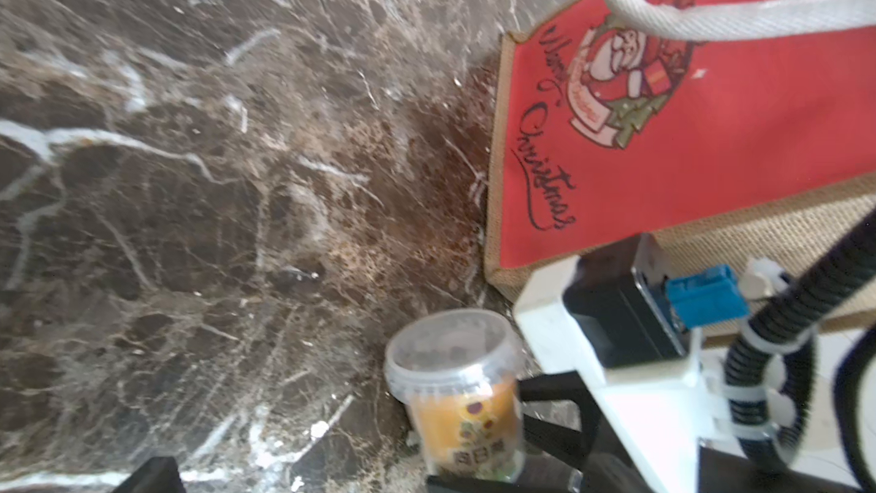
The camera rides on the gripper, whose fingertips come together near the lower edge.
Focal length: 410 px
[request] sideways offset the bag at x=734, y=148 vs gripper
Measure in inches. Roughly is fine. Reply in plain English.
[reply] The sideways correction needed to align the end effector with the bag is 7 inches to the right.
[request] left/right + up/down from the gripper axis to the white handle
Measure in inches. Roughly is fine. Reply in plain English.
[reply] To point right at the white handle, I need to shift 8 inches to the right and 4 inches up.
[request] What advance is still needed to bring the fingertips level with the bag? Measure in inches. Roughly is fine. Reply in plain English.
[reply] Measured along the approach axis, the fingertips are short of the bag by 6 inches.
